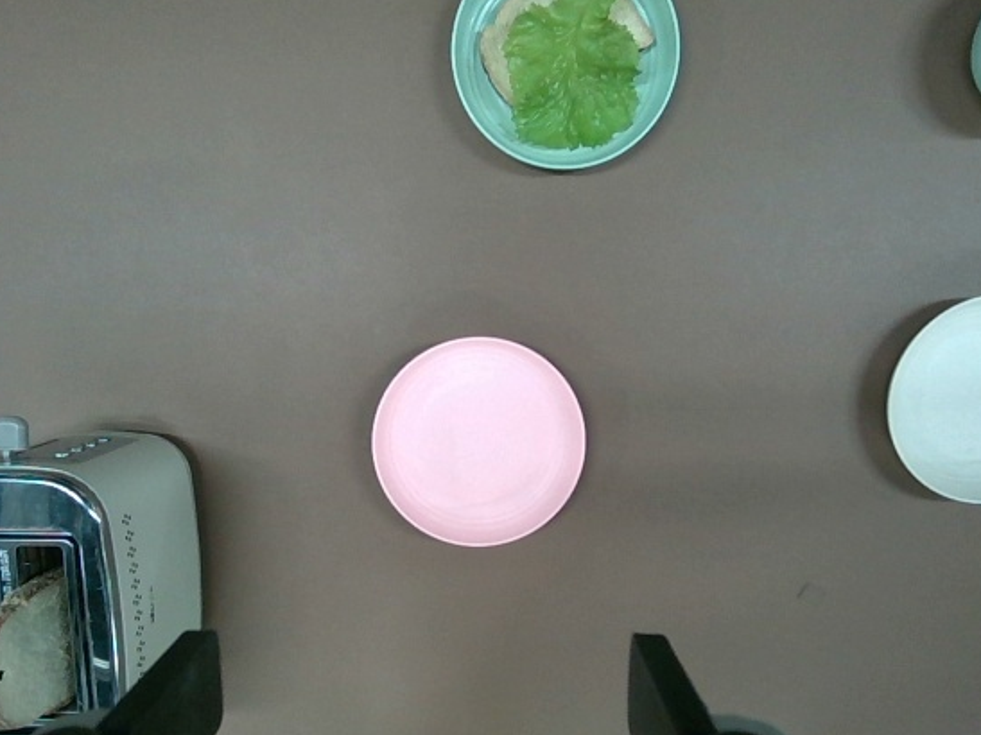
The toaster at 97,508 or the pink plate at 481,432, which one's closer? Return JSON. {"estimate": "toaster"}
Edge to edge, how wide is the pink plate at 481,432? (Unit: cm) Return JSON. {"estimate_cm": 19.8}
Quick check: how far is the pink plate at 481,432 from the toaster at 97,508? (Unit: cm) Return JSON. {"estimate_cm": 33.1}
